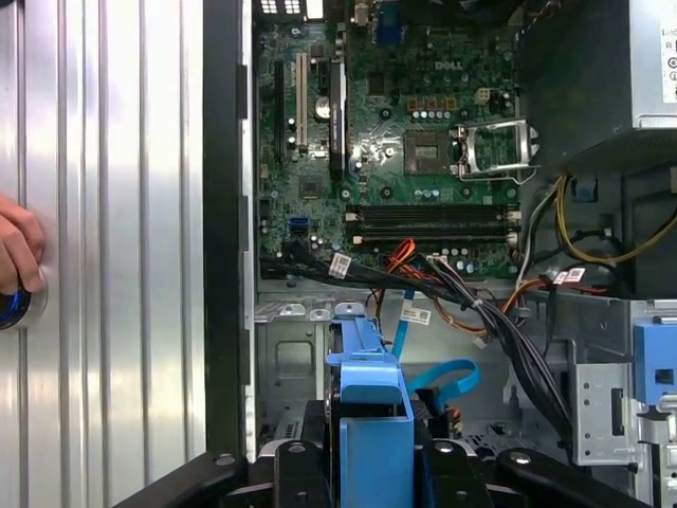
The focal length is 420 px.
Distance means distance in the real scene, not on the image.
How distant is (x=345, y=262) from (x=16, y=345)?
1.116ft

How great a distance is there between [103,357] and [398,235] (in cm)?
30.8

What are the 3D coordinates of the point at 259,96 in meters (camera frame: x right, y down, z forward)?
(-0.072, -0.152, 0.394)

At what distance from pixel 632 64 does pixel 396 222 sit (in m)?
0.201

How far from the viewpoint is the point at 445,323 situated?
1.340ft

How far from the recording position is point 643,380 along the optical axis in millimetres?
241

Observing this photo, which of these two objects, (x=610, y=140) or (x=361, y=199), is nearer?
(x=610, y=140)

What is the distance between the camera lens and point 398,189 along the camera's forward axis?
395 millimetres

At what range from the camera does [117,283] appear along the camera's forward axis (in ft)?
1.336

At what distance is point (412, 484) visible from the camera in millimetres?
112

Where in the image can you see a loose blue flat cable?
[439, 375]

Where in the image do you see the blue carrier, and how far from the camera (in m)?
[370, 418], 0.117 m

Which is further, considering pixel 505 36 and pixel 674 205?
pixel 505 36

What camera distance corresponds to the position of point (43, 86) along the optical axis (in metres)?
0.408

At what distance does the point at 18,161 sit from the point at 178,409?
11.41 inches

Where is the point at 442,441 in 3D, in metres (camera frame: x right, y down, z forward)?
(0.030, 0.051, 0.117)

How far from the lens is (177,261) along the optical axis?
1.338 feet

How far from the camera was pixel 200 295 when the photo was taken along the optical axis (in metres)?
0.408
